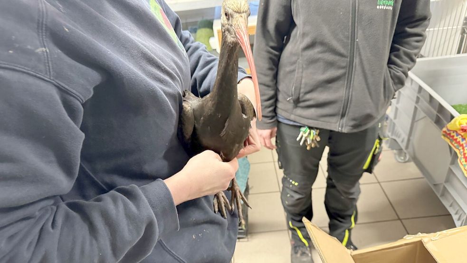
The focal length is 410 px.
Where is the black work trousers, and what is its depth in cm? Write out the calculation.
Position in the image: (337, 179)
Edges: (305, 244), (336, 131)
Apparent size = sqrt((336 - 305)**2 + (244 - 131)**2) = 117 px
True size ~ 72.0 cm
Distance = focal length * true size / apparent size = 410 * 72.0 / 117 = 252.3 cm
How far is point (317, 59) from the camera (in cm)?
211.9
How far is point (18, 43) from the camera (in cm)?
105.8
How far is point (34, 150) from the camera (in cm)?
108.9
